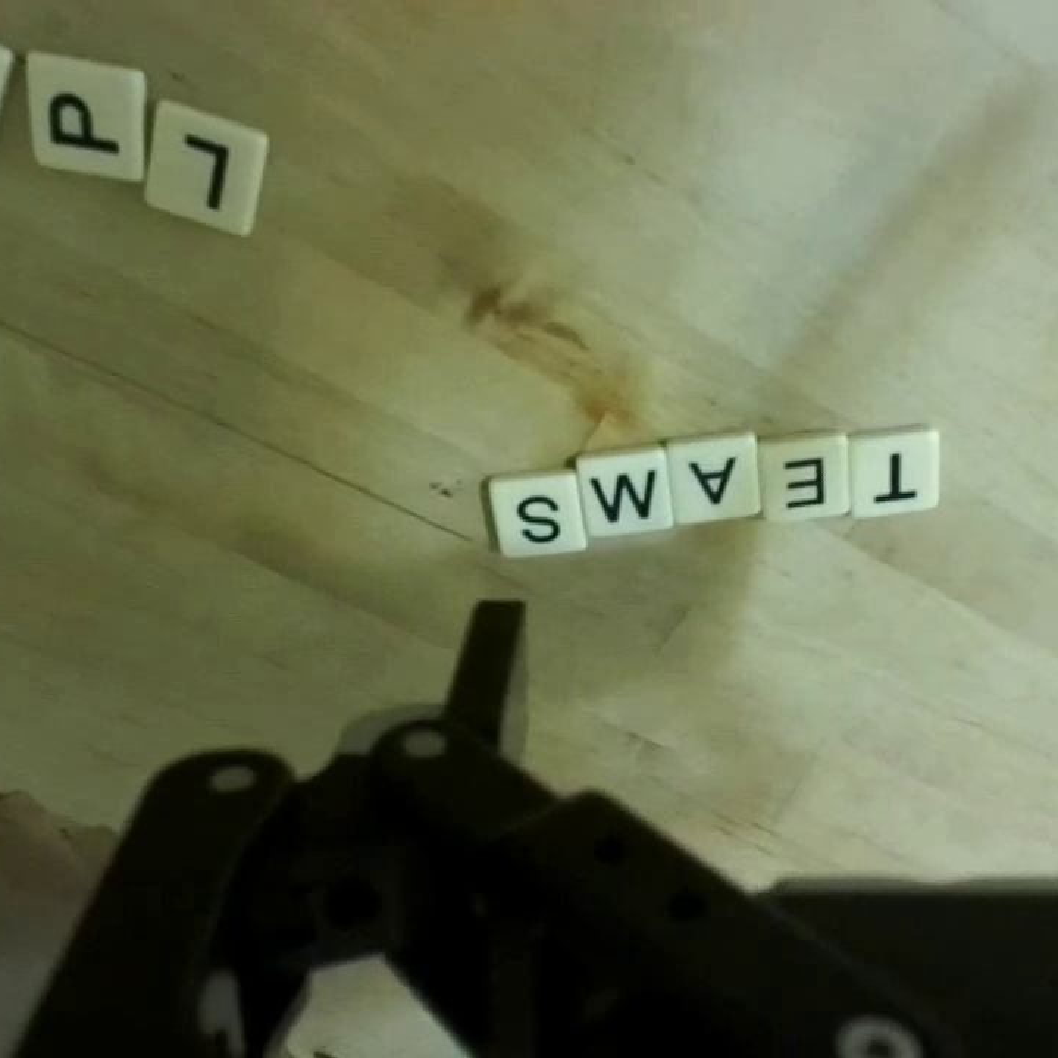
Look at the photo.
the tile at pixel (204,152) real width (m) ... 0.02
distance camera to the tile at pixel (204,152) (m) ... 0.19
